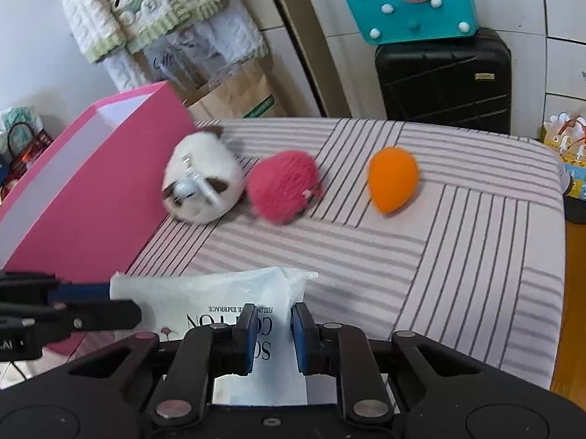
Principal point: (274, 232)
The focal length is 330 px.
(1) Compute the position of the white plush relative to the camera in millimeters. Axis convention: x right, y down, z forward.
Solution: -51, -68, 263
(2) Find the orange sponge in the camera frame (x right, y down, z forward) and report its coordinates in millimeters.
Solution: 82, -40, 213
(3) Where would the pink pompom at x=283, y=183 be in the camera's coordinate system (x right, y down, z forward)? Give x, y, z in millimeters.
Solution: 9, -41, 247
